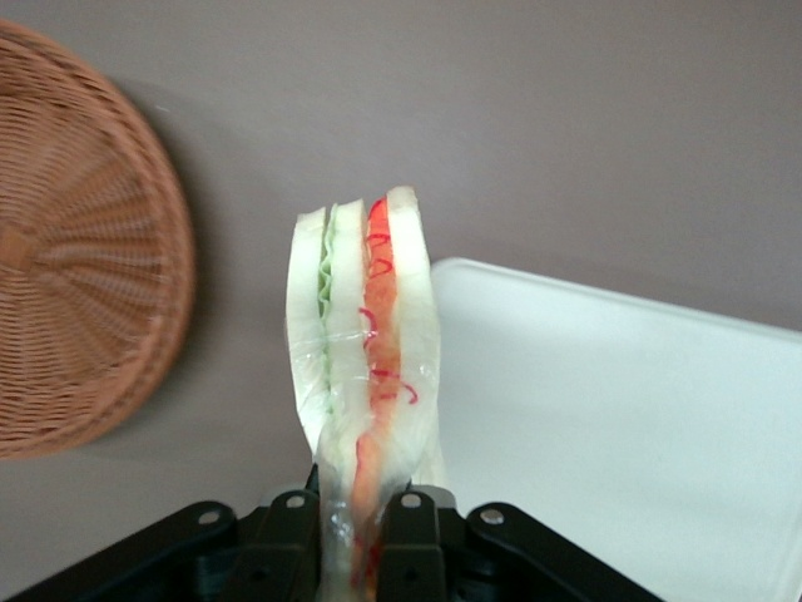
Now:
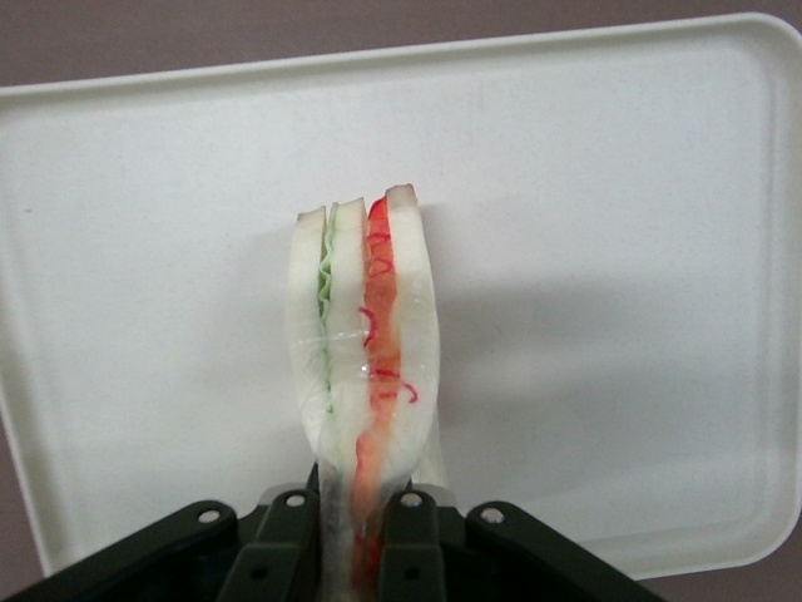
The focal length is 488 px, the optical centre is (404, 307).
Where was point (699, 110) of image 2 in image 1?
out of view
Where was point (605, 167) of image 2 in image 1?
[753, 390]
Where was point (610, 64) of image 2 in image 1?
[776, 338]
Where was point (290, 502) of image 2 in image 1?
on the gripper
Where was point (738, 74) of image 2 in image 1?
out of view
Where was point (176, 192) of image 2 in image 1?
[522, 328]
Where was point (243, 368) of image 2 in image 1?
[516, 432]
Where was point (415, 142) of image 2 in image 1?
[658, 344]
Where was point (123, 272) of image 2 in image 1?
[475, 360]
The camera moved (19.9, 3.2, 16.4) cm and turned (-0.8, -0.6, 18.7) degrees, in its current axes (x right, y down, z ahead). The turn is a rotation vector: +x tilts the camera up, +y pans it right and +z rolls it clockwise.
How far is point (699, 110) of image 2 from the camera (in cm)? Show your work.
Match in image 1: out of view, so can't triangulate
Estimated depth ≈ 22.3 cm
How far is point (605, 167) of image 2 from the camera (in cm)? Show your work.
Match in image 1: (753, 390)
Lens distortion: small
Without the rotation = (753, 390) rotated by (0.8, 0.6, -18.7) degrees = (768, 266)
Parallax in x = 768 − 605 = 163 px
Pixels from centre = 768 − 404 = 364 px
Depth = (focal length × move right − pixels from centre × move ahead) ÷ parallax = (488 × 19.9 − 364 × 16.4) ÷ 163 = (9711.2 − 5969.6) ÷ 163 = 3741.6 ÷ 163 = 23.0 cm
